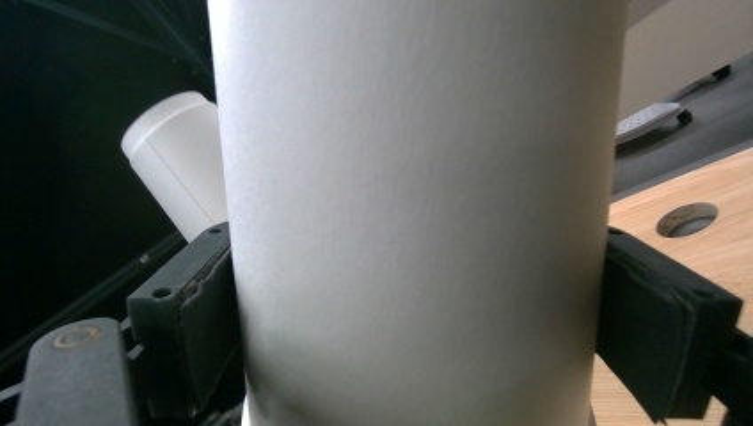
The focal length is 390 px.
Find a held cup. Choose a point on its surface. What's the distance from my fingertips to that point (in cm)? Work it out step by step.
Where the fingertips would meet: pixel (406, 235), depth ≈ 11.2 cm
Held cup: pixel (418, 220), depth ≈ 5.5 cm
Forward = object depth - fingertip depth = 5.5 - 11.2 = -5.7 cm
Right of the fingertips ≈ -0.3 cm
Down from the fingertips ≈ -0.5 cm
Distance = √(forward² + right² + down²) = √((-5.7)² + (-0.3)² + (-0.5)²) = 5.7 cm
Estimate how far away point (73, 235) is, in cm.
118.2
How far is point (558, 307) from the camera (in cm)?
6.4
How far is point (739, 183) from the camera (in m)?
0.353
